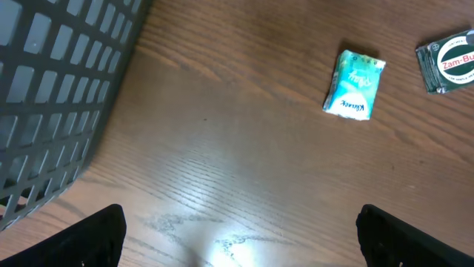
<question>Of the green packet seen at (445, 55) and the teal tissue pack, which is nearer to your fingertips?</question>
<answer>Of the green packet seen at (445, 55) and the teal tissue pack, the fingers are closer to the teal tissue pack.</answer>
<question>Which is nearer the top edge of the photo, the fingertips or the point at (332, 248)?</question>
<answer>The fingertips are closer to the top edge than the point at (332, 248).</answer>
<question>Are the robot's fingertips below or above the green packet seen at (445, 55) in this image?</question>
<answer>The robot's fingertips appear below the green packet seen at (445, 55) in the image.</answer>
